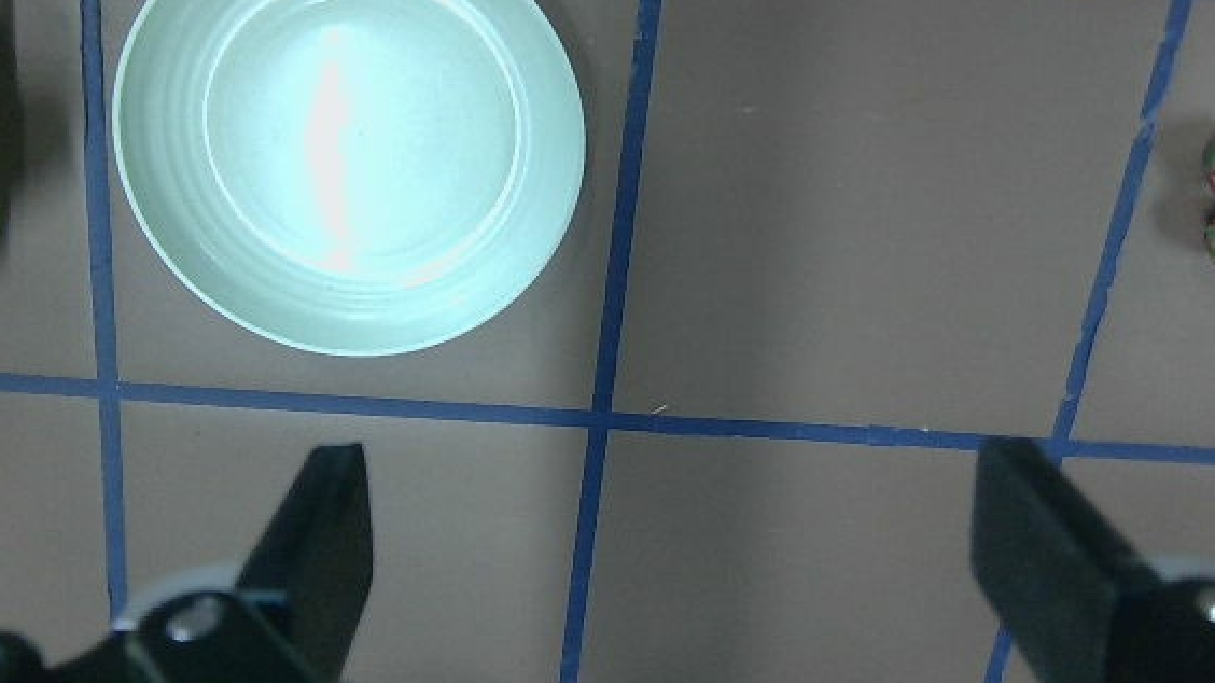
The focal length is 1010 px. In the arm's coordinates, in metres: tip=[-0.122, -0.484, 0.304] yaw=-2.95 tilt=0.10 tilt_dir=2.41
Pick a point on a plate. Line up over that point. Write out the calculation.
Plate: at (352, 126)
Where the gripper would land: (593, 110)
Error right in the image ≈ -0.107 m
Error up in the image ≈ -0.003 m
Image right, in the arm's axes = (cos(yaw), sin(yaw)) = (cos(-2.95), sin(-2.95)) = (-0.982, -0.190)
Image up, in the arm's axes = (-sin(yaw), cos(yaw)) = (0.190, -0.982)
Move = error right × image right + error up × image up = -0.107 × (-0.982, -0.190) + (-0.003) × (0.190, -0.982) = (0.105, 0.023) m
New position = tip + move = (-0.122, -0.484) + (0.105, 0.023) = (-0.017, -0.461) m
Length of the move = √(0.105² + 0.023²) = 0.107 m
Lined up before moving (within 0.02 m)? 0.107 ≥ 0.02, so no
